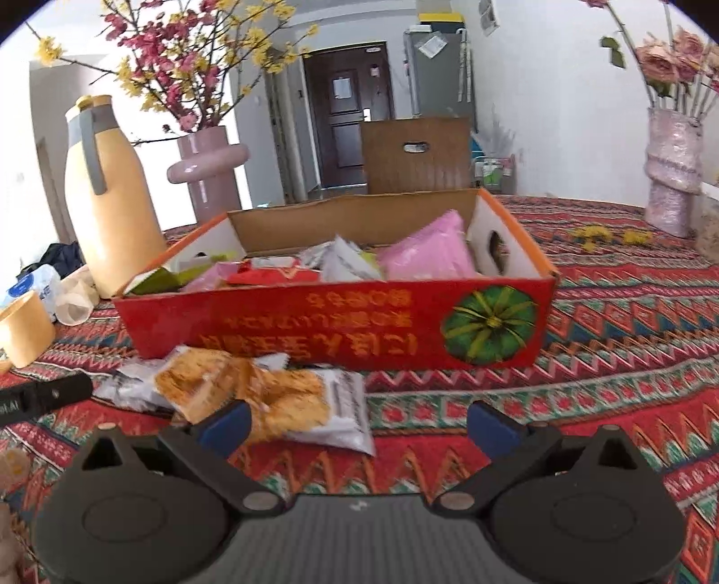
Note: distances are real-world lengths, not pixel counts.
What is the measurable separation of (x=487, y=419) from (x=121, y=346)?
0.34m

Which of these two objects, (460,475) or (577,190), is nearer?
(460,475)

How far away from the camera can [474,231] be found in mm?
353

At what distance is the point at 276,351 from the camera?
0.22 m

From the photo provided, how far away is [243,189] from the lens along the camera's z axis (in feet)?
8.48

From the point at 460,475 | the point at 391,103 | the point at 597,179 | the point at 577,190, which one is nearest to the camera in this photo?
the point at 460,475

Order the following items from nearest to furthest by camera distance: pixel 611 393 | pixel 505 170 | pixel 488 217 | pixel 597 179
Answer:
pixel 611 393 < pixel 488 217 < pixel 597 179 < pixel 505 170

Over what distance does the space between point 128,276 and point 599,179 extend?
1.29 meters

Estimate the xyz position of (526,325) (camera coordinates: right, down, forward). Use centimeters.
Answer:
(9.9, 0.1, 18.4)

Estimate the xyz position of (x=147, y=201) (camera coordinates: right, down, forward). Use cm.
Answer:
(-31.9, -18.4, 40.1)

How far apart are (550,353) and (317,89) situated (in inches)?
188.60

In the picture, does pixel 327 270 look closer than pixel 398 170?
Yes

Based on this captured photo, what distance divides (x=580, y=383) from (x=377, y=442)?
0.455 feet

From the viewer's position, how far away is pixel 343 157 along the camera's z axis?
13.969ft

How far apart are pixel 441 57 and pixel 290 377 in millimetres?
3111

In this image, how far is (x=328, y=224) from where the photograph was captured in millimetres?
394

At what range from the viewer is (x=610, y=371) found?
186 millimetres

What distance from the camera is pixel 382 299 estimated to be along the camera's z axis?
7.29 inches

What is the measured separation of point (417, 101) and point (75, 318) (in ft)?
9.81

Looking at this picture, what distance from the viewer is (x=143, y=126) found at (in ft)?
7.17

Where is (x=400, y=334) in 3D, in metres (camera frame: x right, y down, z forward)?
(0.024, 0.006, 0.198)

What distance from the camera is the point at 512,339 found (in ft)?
0.63

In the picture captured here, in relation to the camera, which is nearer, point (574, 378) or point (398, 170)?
point (574, 378)
